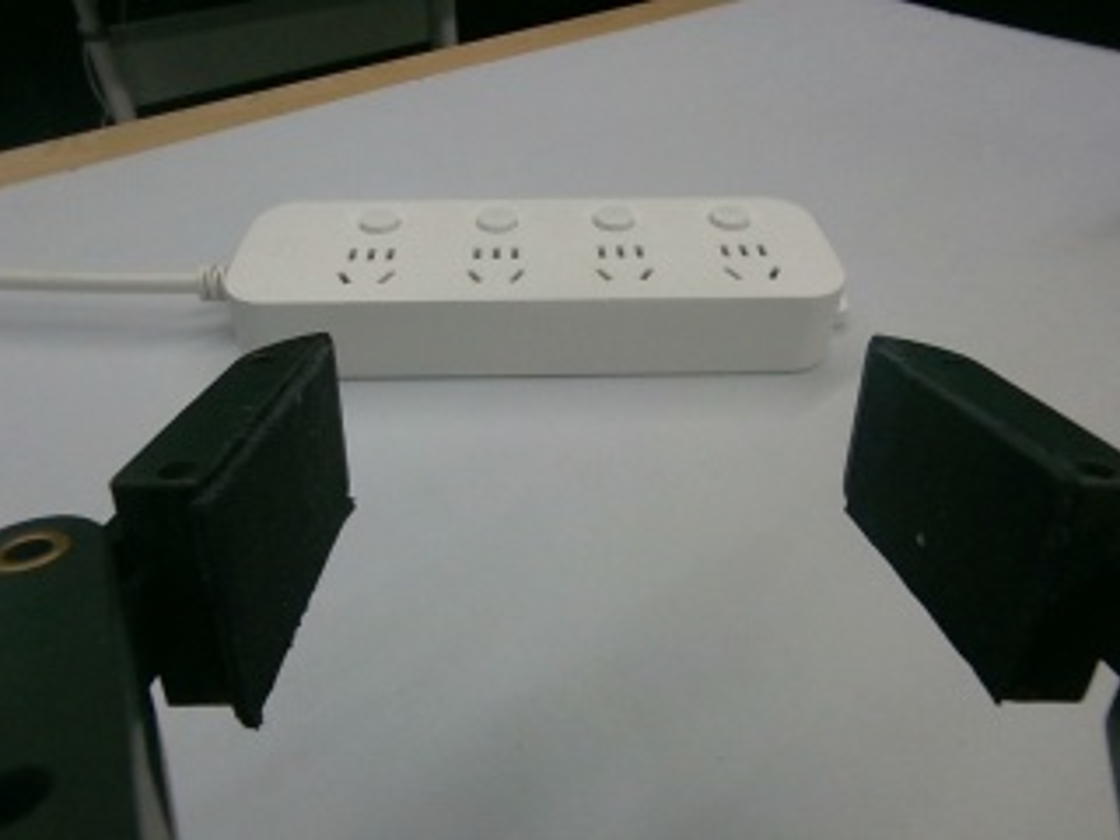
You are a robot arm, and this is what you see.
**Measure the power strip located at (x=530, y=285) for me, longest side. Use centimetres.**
Approximately 20.1 centimetres

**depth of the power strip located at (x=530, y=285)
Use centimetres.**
Approximately 24.7 centimetres

